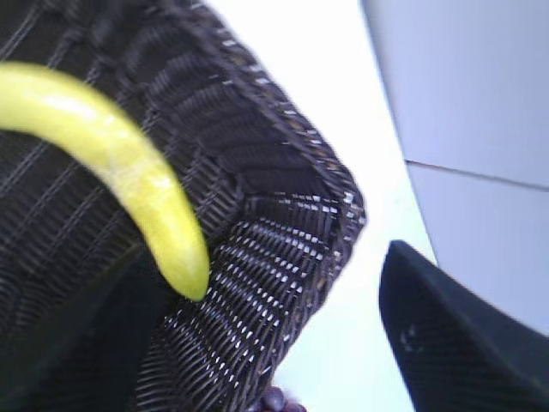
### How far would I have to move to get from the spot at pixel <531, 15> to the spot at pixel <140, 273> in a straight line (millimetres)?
336 millimetres

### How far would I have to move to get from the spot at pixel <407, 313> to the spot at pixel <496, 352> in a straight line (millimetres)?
33 millimetres

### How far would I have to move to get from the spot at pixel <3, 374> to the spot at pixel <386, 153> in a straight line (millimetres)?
368 millimetres

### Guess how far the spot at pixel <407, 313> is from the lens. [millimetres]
103 millimetres

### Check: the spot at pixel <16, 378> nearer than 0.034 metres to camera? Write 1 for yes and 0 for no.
0

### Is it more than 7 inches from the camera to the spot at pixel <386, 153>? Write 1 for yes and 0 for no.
1

